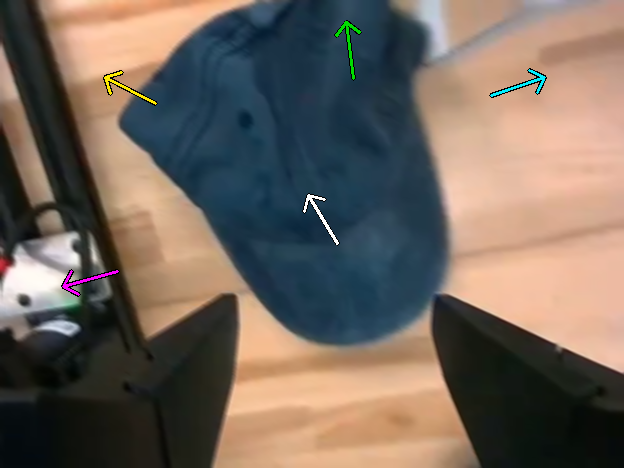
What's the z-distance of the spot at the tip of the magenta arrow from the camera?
280 mm
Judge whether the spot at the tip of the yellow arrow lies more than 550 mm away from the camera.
no
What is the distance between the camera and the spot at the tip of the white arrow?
231 mm
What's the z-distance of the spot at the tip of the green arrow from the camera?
214 mm
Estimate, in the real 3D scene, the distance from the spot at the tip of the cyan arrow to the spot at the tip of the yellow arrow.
279 mm
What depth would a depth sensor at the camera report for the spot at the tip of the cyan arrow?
262 mm
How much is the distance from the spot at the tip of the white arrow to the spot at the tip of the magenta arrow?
184 mm
